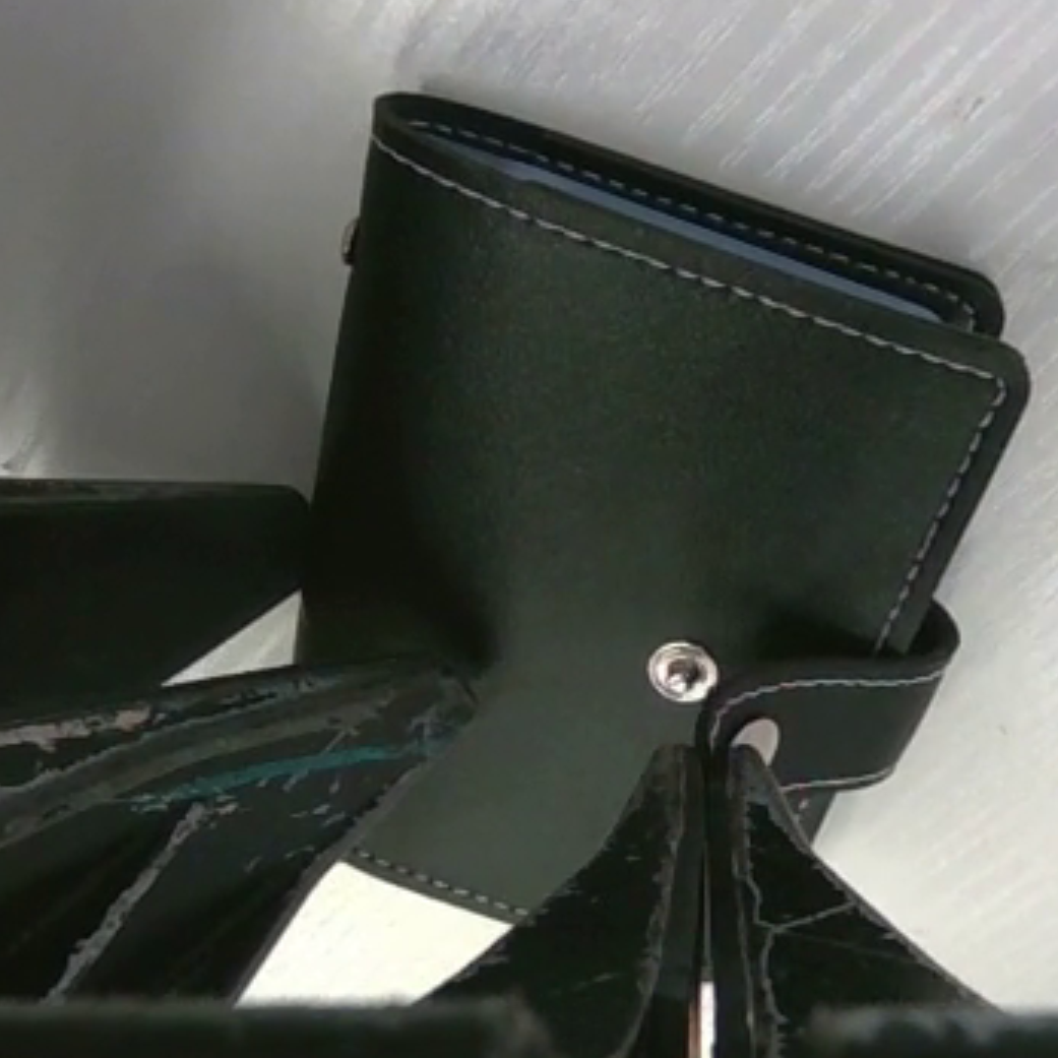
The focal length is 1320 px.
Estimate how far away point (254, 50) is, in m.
0.149
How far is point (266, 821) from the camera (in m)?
0.147
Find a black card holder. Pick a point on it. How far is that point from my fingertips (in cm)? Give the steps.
Where the fingertips would meet: pixel (704, 769), depth: about 15.0 cm
Black card holder: pixel (675, 394), depth: about 14.6 cm
Forward = object depth - fingertip depth = 14.6 - 15.0 = -0.4 cm
Right of the fingertips: about -0.3 cm
Down from the fingertips: about -4.2 cm
Straight-line distance = sqrt(forward^2 + right^2 + down^2) = sqrt((-0.4)^2 + (-0.3)^2 + (-4.2)^2) = 4.2 cm
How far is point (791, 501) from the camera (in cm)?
15.0
